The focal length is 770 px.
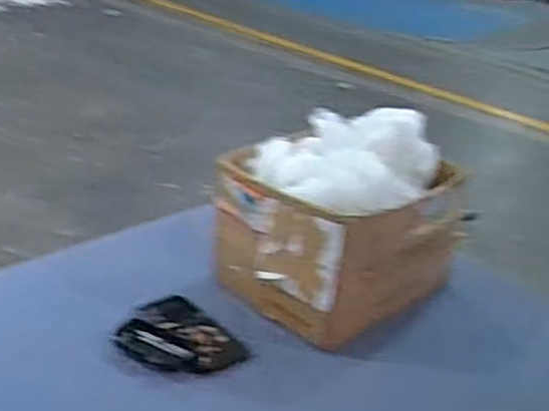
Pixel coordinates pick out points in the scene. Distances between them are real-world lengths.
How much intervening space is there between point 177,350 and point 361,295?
25.2 cm

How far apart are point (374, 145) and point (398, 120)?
0.211 feet

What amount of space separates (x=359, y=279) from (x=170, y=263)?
0.297 meters

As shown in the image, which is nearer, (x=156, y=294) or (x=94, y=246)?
(x=156, y=294)

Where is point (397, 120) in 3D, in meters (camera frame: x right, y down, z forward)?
(0.168, -0.115, 1.043)

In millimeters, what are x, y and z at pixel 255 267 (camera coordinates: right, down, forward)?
(-26, 84, 1044)

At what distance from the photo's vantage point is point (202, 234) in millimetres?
1247

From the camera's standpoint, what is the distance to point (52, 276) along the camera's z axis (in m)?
1.106

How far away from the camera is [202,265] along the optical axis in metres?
1.139

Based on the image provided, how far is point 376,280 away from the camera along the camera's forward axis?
1012mm

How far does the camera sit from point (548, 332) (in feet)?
3.485

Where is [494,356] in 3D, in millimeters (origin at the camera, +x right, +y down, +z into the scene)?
(291, 200, 1015)

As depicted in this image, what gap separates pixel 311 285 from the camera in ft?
3.252

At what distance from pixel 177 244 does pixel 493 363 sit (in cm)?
50.3

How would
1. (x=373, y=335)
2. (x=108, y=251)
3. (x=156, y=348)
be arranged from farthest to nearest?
(x=108, y=251), (x=373, y=335), (x=156, y=348)

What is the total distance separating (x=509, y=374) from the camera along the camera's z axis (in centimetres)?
99.1

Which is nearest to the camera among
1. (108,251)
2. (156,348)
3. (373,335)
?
(156,348)

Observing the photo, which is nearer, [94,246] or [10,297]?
[10,297]

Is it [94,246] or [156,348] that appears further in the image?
[94,246]

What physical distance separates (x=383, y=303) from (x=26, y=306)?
48.6 centimetres

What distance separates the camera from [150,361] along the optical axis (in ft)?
3.084

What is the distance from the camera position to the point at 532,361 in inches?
39.74

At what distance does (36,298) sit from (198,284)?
0.222 m
